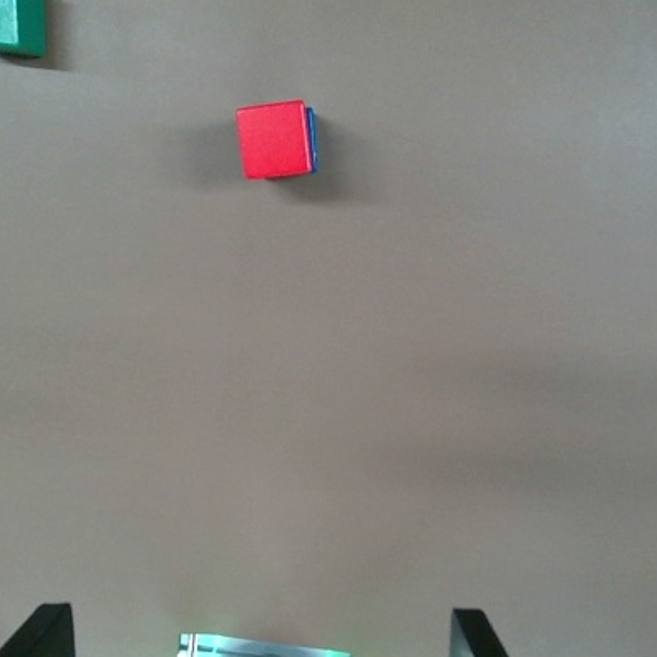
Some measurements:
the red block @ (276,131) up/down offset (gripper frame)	up by 212 mm
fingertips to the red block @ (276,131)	393 mm
